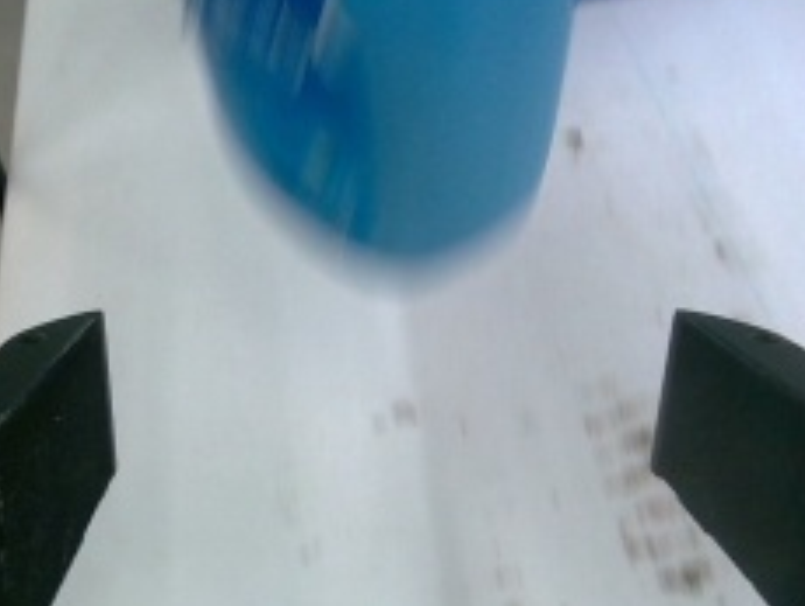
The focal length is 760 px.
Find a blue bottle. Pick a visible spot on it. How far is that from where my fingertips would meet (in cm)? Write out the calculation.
Where the fingertips would meet: at (373, 359), depth ≈ 11.2 cm
Blue bottle: at (379, 5), depth ≈ 8.6 cm
Ahead = object depth - fingertip depth = 8.6 - 11.2 = -2.6 cm
Right of the fingertips ≈ -0.1 cm
Down from the fingertips ≈ -4.1 cm
Straight-line distance = √(ahead² + right² + down²) = √((-2.6)² + (-0.1)² + (-4.1)²) = 4.9 cm
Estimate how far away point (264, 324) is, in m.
0.302
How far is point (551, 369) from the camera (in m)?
0.274
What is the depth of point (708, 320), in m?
0.093
